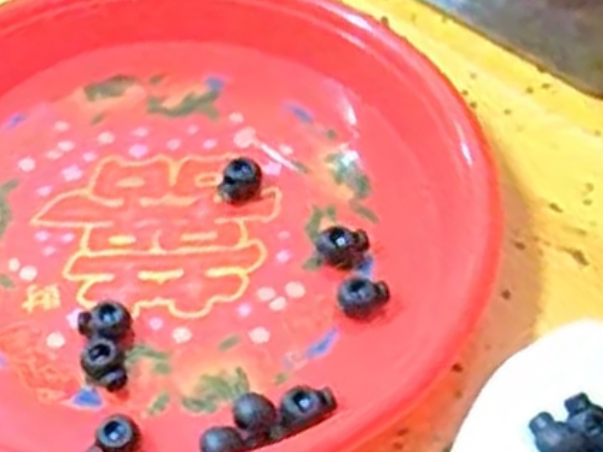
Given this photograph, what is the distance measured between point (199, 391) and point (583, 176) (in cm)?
19.0

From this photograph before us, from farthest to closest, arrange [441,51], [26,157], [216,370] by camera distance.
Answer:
[441,51] → [26,157] → [216,370]

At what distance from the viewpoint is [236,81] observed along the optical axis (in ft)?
1.629

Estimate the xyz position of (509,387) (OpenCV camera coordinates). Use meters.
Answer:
(0.071, 0.055, 0.381)

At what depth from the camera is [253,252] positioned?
43.8cm

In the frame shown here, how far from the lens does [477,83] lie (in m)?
0.509

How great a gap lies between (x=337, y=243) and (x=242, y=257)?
3.8cm

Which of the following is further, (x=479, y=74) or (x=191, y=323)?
(x=479, y=74)

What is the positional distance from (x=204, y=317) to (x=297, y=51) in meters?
0.138

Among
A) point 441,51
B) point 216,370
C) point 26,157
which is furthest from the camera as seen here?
point 441,51

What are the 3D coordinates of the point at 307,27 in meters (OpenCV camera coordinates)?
(0.003, -0.087, 0.495)

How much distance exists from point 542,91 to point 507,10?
0.040 metres

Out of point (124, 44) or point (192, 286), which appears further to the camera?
point (124, 44)

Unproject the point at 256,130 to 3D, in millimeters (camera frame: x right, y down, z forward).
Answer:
(-20, -41, 484)

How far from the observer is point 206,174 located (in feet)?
1.517

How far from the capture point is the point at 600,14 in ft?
1.613

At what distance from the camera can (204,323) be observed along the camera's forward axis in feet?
1.373

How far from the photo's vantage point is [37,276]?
43.0 cm

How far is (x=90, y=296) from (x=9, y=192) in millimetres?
64

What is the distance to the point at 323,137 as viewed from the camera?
1.585 feet

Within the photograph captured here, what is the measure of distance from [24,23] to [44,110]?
40 millimetres

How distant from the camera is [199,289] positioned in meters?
0.428

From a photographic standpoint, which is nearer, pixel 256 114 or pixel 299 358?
pixel 299 358
